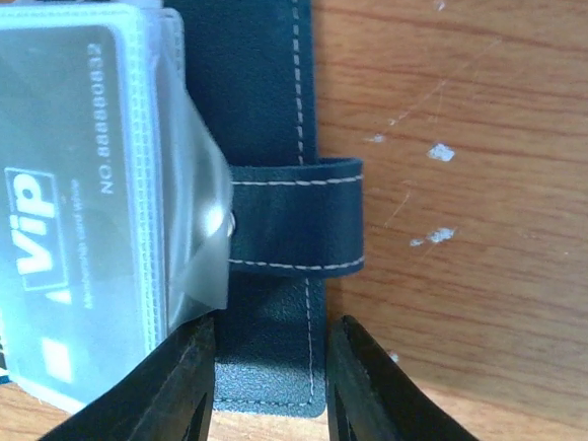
Edge to edge, the small navy strap near (x=297, y=213) spans 26 millimetres.
